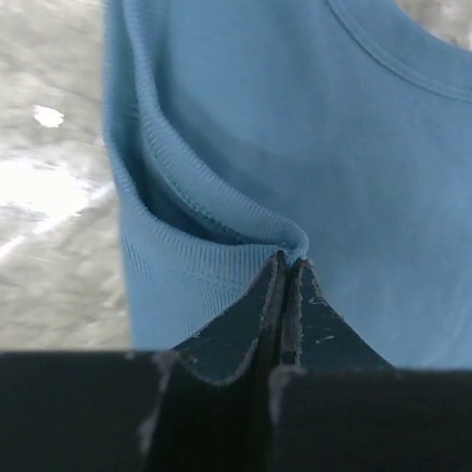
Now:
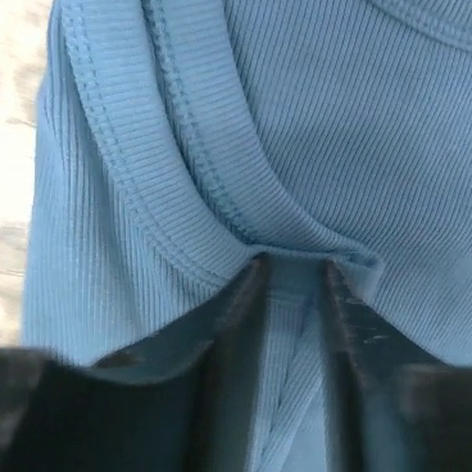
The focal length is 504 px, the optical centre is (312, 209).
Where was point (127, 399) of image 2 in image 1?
on the gripper
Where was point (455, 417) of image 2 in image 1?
on the gripper
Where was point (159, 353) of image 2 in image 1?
on the gripper
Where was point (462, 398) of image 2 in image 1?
on the gripper
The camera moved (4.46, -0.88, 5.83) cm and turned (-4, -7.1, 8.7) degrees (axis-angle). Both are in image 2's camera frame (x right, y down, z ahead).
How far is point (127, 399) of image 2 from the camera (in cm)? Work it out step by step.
In image 1: it moves with the camera, so can't triangulate
Depth ≈ 5.5 cm
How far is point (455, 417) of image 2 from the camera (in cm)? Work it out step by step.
In image 1: it moves with the camera, so can't triangulate
Depth ≈ 3.9 cm
